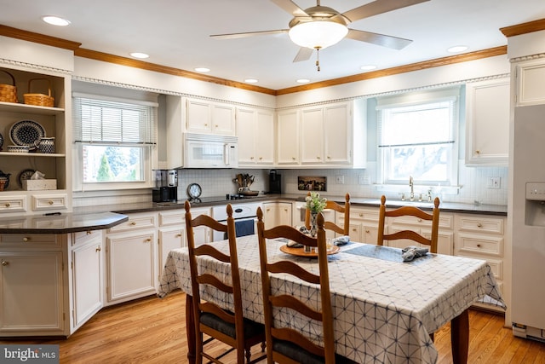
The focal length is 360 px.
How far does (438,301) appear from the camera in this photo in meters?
1.48

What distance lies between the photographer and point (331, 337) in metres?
1.47

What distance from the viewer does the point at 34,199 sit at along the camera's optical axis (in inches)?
118

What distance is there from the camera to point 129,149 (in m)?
4.09

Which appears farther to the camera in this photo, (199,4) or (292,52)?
(292,52)

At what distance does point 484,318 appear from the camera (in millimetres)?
3188

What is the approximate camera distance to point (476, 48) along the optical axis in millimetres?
3350

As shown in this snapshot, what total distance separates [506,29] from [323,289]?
2702 millimetres

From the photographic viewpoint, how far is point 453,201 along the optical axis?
155 inches

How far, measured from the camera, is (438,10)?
253cm

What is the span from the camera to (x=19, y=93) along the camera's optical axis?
10.7ft

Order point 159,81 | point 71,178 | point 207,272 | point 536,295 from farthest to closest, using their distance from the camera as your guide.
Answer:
point 159,81 → point 71,178 → point 536,295 → point 207,272

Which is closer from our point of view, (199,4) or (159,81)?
(199,4)

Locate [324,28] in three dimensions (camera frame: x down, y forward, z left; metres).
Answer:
(-0.81, 1.91, -0.28)

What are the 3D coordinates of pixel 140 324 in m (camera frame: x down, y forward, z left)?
(1.22, 3.08, 1.13)

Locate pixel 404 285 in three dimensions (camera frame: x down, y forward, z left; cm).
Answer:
(47, 163, -60)

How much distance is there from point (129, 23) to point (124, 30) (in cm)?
16

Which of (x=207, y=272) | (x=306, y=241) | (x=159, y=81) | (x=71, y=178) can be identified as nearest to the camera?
(x=306, y=241)

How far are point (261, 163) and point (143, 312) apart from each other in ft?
8.21

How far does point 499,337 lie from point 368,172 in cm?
238

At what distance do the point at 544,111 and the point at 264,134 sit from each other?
3.28 metres

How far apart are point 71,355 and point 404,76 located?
4.02 meters

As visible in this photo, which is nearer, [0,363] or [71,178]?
[0,363]
